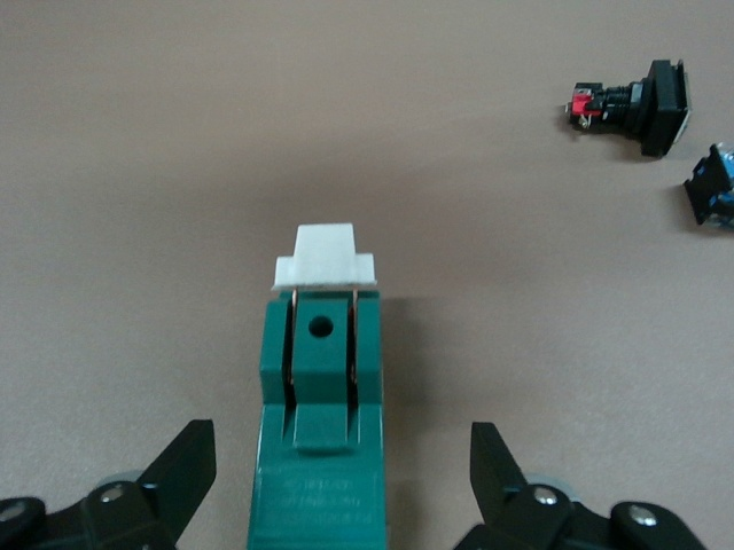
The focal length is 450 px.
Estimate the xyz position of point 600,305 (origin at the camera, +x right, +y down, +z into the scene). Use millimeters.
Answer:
(112, 12, 215)

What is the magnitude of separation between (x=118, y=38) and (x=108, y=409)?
30.1 cm

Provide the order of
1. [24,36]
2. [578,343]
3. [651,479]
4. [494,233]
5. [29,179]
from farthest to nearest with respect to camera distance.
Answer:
[24,36] > [29,179] > [494,233] > [578,343] > [651,479]

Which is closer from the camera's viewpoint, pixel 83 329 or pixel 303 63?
pixel 83 329

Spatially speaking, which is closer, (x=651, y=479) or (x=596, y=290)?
(x=651, y=479)

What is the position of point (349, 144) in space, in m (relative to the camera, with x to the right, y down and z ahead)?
(-0.013, -0.084, 0.276)

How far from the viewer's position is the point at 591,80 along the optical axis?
311mm

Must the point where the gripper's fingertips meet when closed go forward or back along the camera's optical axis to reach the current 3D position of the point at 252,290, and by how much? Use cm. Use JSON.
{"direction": "forward", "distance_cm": 5.6}

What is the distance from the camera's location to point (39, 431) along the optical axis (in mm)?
184

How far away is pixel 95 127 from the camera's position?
28.7 centimetres

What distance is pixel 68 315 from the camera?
0.213 m

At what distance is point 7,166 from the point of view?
268 mm

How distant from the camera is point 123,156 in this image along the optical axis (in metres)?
0.272

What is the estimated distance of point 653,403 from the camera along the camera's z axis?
0.189 m

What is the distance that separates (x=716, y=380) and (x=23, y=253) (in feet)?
1.125

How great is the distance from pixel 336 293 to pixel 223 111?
7.68 inches

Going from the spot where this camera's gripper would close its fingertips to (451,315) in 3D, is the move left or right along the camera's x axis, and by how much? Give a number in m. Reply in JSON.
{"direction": "right", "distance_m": 0.049}

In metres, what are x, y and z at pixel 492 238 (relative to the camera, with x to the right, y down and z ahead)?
(0.065, -0.022, 0.237)

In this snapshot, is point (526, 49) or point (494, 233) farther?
point (526, 49)

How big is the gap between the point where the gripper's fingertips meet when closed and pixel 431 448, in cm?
3.9

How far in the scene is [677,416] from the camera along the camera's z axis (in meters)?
0.186

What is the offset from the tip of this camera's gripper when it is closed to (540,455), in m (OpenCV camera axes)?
(0.079, 0.008, 0.014)

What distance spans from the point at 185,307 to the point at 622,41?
36.5cm

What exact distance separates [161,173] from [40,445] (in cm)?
15.6

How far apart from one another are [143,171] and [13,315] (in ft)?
0.343

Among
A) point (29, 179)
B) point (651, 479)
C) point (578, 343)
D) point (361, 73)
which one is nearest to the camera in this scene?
point (651, 479)

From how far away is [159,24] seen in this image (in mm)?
353
